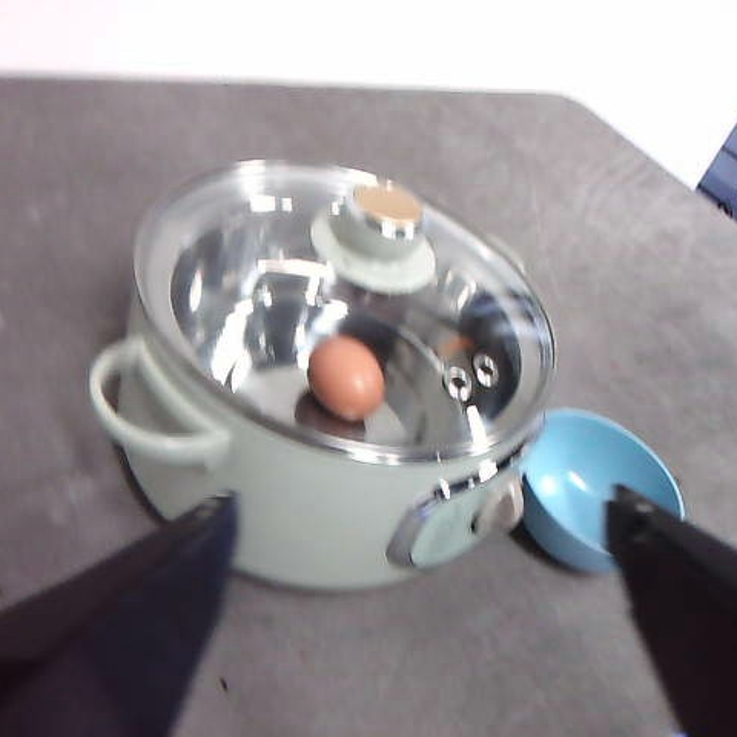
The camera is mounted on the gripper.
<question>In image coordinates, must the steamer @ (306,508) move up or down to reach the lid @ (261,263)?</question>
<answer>up</answer>
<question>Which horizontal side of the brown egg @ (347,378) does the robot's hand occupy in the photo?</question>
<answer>right</answer>
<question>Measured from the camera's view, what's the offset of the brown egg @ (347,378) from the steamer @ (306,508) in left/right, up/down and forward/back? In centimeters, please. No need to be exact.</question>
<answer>right: 1; up: 6; forward: 10</answer>
